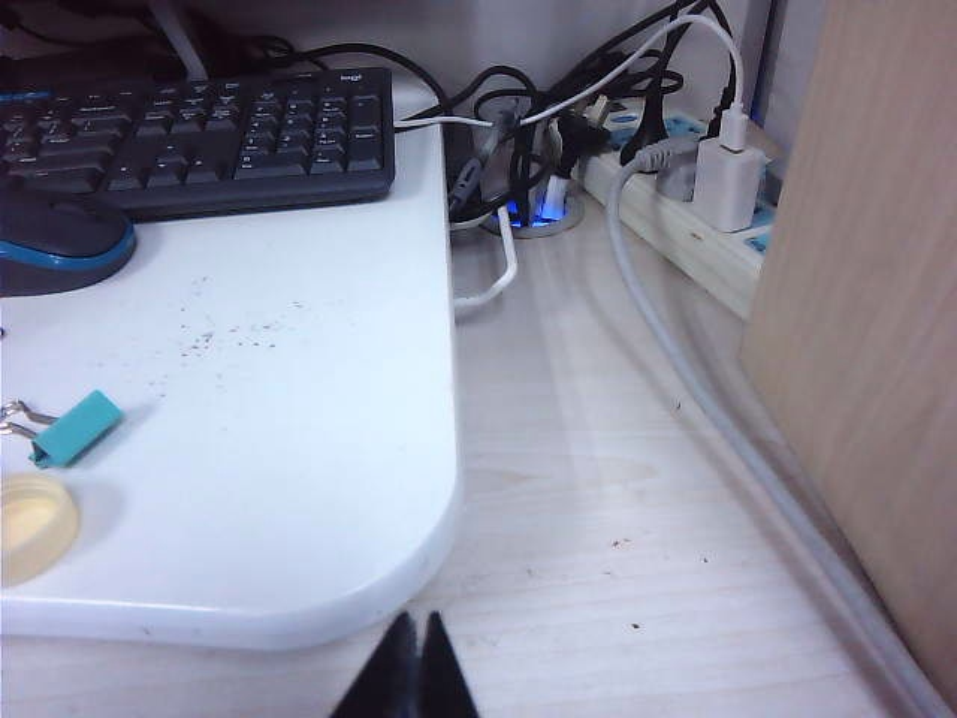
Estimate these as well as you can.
Q1. What's the spacing between the jaw tips and the teal clip at column 75, row 427?
(1) 17.4cm
(2) 9.6cm
A1. (1)

